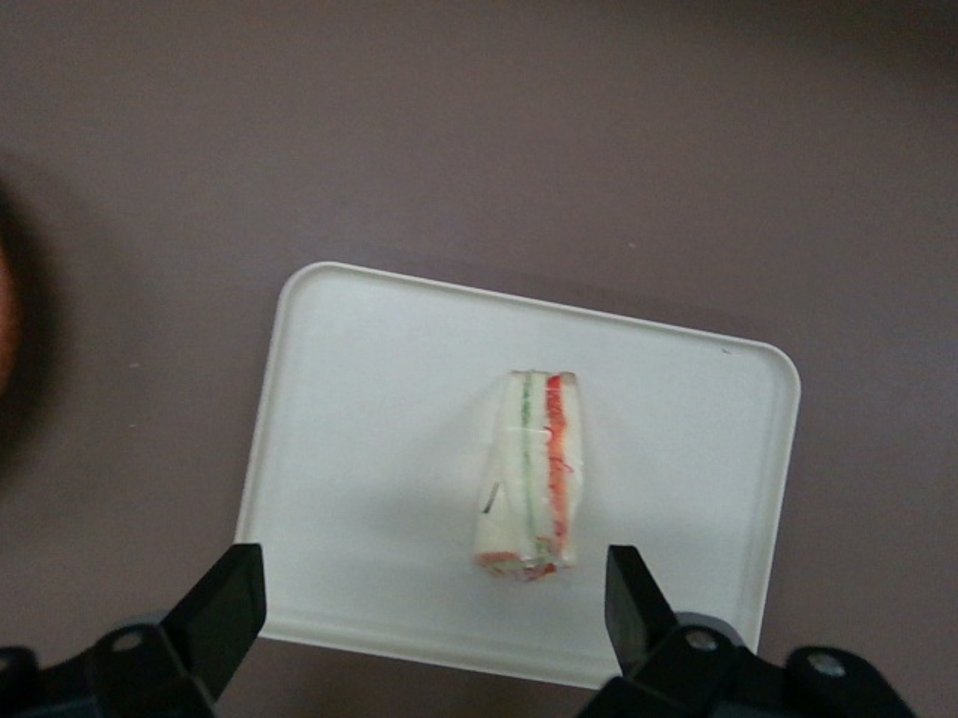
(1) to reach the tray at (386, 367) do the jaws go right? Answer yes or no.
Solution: No.
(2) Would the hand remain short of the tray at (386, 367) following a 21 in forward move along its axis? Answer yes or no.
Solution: No.
